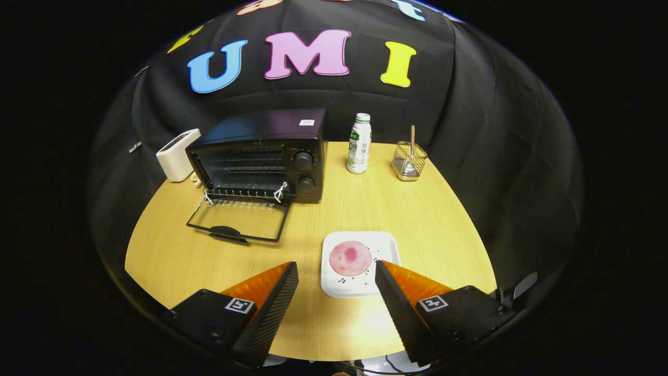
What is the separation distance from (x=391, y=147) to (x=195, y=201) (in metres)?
0.77

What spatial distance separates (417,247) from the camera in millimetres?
334

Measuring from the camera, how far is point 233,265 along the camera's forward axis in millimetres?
287

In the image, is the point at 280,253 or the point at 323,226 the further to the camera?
the point at 323,226

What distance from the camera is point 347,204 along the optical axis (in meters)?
0.43

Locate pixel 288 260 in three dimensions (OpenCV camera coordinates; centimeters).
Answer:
(-10.2, 15.2, 31.3)

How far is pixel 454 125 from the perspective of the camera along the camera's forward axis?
2.373ft

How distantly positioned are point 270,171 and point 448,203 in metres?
0.53

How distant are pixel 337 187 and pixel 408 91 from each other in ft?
2.24

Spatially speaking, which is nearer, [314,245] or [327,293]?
[327,293]

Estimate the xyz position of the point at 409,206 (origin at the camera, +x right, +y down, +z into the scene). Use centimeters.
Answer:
(18.7, 3.5, 42.5)

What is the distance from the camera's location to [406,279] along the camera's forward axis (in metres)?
0.10

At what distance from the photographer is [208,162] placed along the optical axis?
1.170ft

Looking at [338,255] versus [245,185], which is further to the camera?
[245,185]

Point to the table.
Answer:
[417, 209]

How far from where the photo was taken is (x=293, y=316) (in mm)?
224

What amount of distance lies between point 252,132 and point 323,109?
0.766ft

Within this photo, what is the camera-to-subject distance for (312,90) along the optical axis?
23.47 inches
